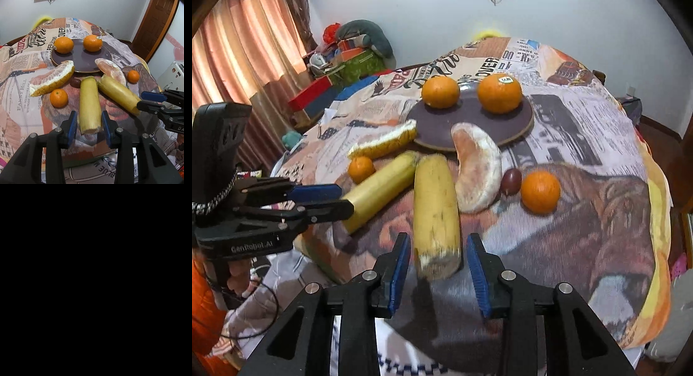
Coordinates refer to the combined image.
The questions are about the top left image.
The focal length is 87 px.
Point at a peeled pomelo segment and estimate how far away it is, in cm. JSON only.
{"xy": [111, 69], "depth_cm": 20.8}
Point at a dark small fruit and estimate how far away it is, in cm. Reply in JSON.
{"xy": [76, 82], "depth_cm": 18.4}
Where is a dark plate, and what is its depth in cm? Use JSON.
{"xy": [81, 62], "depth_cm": 24.4}
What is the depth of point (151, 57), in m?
1.07
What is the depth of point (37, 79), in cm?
16.4
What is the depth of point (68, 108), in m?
0.15
